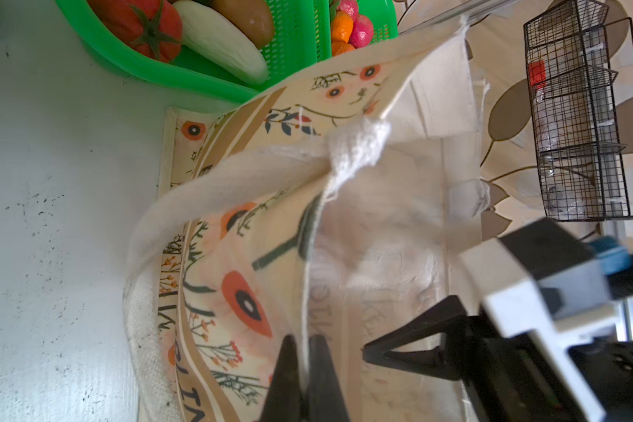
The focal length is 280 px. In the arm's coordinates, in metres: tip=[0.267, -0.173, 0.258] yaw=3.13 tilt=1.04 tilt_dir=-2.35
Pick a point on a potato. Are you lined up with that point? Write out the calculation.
Potato: at (243, 10)
Where the gripper would land if lowered straight down: (89, 294)
Offset right in the image ≈ 0.097 m
Offset up in the image ≈ 0.297 m
Image right, in the arm's axes = (cos(yaw), sin(yaw)) = (cos(3.13), sin(3.13)) = (-1.000, 0.012)
Image up, in the arm's axes = (-sin(yaw), cos(yaw)) = (-0.012, -1.000)
Move = offset right × image right + offset up × image up = 0.097 × (-1.000, 0.012) + 0.297 × (-0.012, -1.000) = (-0.101, -0.296) m
New position = tip + move = (0.267, -0.173) + (-0.101, -0.296) = (0.166, -0.469) m
Distance to move = √((-0.101)² + (-0.296)²) = 0.313 m
Lined up (within 0.02 m)? 0.313 ≥ 0.02, so no
